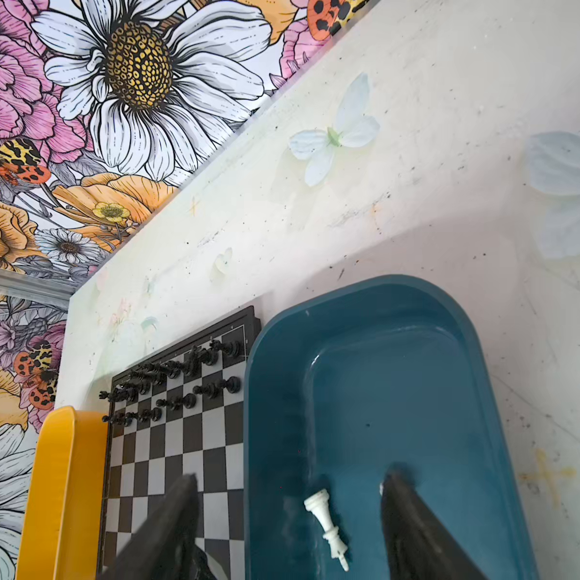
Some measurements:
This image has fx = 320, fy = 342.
Check whether the board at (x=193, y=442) sits less than 0.1 meters away from the jaw tips. Return a boolean.
Answer:
False
To get my fingers lined up with the blue tray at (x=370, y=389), which way and how far do I move sideways?
Answer:
Right 0.066 meters
I'd like the distance from the camera to the glossy white chessman.
Answer:
Approx. 0.243 meters
